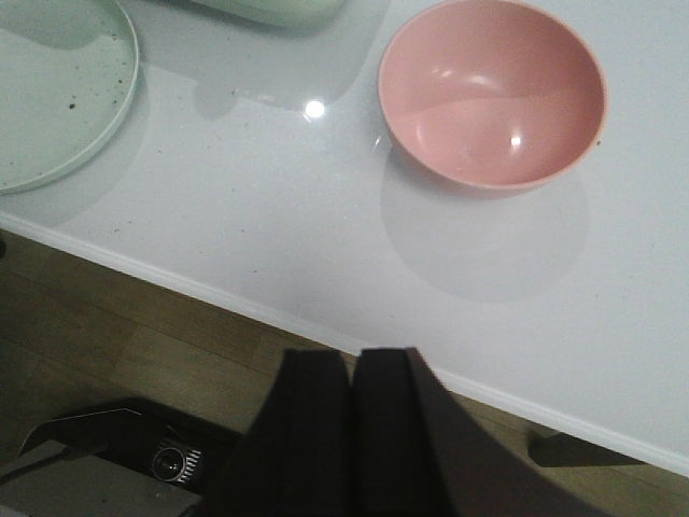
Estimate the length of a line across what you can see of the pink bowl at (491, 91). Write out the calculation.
Physical span ≈ 13.3 cm
Edges: (380, 98), (604, 98)
Span in pixels = 604 − 380 = 224 px
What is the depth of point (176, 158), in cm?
36.3
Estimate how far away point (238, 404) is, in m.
1.07
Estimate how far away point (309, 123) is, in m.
0.38
